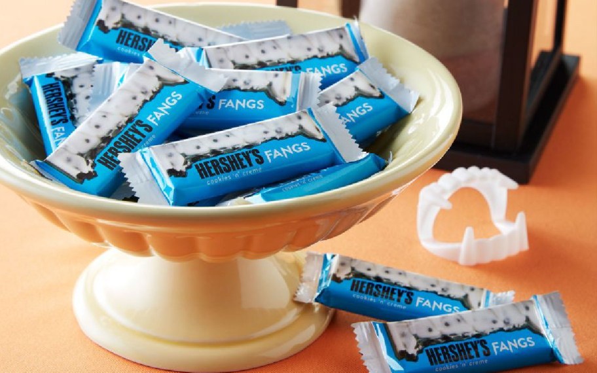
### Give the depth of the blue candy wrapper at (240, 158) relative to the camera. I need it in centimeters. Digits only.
51.3

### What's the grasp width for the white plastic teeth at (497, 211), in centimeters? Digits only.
5.2

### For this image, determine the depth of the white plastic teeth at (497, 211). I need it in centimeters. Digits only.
64.8

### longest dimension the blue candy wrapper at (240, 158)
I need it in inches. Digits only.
3.2

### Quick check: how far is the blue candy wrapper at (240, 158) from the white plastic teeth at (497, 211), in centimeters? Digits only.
17.7

